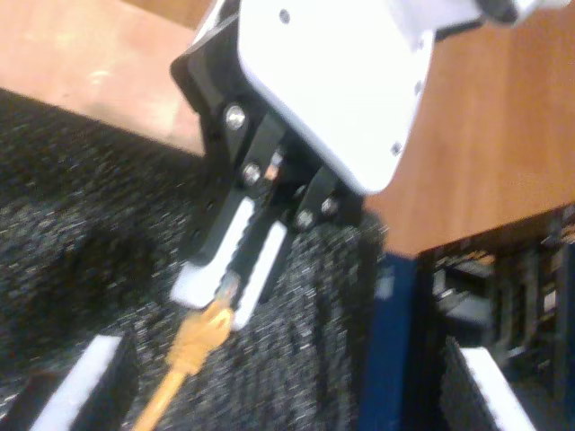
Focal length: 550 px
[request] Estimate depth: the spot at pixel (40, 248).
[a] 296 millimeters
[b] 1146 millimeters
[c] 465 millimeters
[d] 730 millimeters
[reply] c
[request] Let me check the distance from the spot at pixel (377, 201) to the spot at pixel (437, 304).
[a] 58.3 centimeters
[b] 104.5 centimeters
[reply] b
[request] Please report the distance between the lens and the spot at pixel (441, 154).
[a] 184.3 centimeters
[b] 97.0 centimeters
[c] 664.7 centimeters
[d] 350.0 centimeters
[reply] a
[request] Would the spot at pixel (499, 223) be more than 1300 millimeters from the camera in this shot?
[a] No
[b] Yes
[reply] b
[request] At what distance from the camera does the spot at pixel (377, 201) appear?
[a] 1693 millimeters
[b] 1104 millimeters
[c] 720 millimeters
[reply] a
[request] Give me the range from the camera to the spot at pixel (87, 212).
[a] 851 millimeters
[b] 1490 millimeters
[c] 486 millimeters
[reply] c
